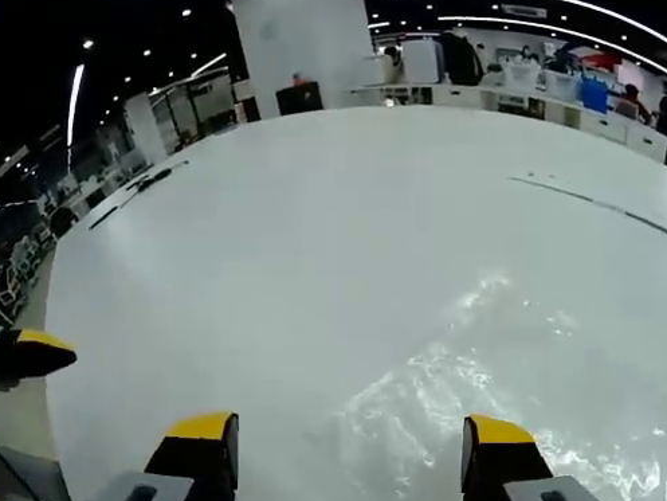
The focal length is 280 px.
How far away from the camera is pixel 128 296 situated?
277mm

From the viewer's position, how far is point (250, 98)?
2532mm

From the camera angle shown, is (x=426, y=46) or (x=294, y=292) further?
(x=426, y=46)

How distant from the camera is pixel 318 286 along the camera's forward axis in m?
0.222

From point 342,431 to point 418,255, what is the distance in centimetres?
15.3

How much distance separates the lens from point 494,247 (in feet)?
0.715

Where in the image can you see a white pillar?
(301, 32)

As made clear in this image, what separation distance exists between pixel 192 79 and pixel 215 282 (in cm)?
578.9

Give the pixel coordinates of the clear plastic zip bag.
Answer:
[510, 387]

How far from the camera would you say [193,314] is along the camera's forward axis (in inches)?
8.85

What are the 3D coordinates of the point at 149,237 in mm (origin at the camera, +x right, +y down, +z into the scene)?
(-312, -30, 408)

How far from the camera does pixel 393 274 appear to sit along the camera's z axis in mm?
216

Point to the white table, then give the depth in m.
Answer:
[321, 206], 0.339 m

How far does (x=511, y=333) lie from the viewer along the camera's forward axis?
148 millimetres

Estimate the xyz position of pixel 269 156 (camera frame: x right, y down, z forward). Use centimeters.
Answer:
(-14.9, -21.8, 61.8)

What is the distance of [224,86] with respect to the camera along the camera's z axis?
4521mm

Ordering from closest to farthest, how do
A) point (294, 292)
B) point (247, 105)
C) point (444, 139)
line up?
point (294, 292), point (444, 139), point (247, 105)

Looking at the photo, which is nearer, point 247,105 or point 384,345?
point 384,345

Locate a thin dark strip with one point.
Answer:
(651, 223)

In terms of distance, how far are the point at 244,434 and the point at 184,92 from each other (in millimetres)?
5926

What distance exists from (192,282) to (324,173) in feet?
0.858
